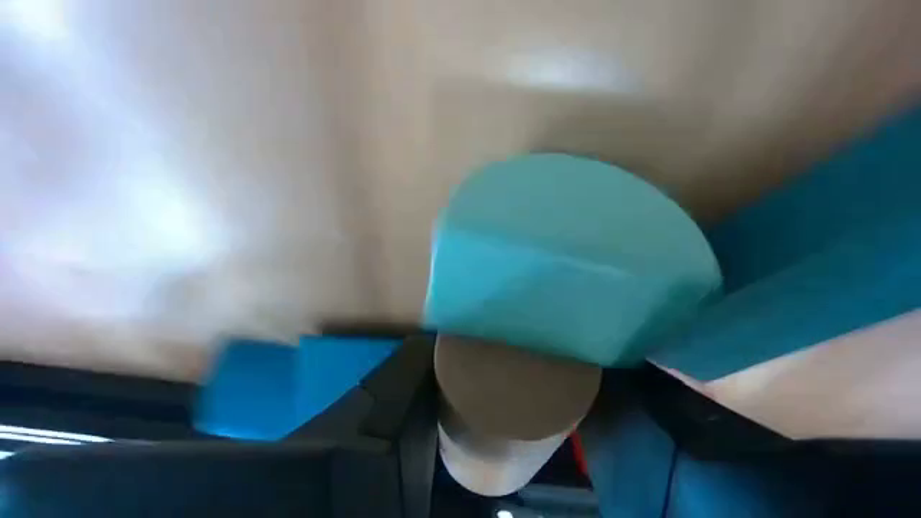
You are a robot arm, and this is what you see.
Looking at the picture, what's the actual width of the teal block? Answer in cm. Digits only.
3.8
